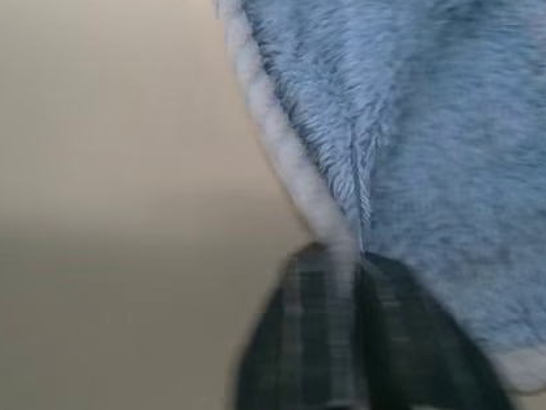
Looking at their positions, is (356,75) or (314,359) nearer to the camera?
(314,359)

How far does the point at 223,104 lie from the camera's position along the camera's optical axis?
11.1 cm

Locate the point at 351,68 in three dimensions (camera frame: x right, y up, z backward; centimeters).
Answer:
(1.5, 2.7, -10.1)

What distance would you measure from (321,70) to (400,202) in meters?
0.030

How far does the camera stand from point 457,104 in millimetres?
105

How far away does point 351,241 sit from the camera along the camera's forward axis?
3.77 inches

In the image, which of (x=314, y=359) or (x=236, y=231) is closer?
(x=314, y=359)

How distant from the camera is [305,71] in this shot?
0.334 ft

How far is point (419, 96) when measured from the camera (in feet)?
0.339

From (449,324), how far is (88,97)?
0.085 m

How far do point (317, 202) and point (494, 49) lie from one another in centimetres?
5.2

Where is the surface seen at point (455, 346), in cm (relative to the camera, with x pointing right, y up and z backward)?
(2.5, -1.9, -6.8)

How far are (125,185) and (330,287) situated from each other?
4.9 cm

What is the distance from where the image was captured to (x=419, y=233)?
0.099 meters

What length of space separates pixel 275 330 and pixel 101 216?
5.1cm

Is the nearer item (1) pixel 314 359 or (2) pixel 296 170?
(1) pixel 314 359

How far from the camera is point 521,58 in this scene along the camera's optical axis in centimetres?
10.7

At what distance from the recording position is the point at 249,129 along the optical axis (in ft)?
0.355

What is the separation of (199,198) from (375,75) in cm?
4.3

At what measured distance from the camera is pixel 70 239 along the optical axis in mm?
104

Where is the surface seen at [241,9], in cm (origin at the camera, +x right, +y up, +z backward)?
(-0.6, 4.0, -10.6)
